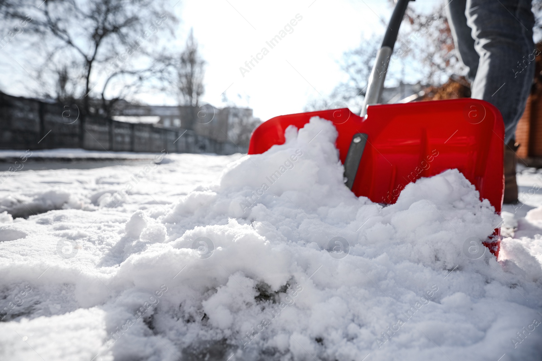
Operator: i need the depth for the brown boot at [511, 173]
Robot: 0.942 m.
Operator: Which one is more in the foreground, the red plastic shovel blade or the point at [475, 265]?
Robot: The point at [475, 265], it seems.
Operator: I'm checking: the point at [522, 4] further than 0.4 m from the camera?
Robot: yes
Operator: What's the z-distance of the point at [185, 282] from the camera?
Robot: The camera is 0.434 m from the point at [185, 282].
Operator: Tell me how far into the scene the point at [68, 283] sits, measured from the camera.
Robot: Estimated at 0.444 m.
